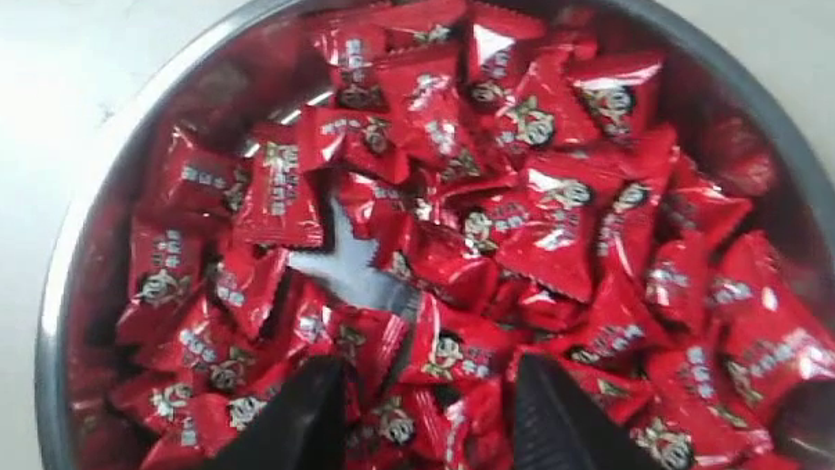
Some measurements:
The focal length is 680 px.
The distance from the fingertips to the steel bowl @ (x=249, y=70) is 150 mm.
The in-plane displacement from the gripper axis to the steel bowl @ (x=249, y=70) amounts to 60 mm to the left and 39 mm up.
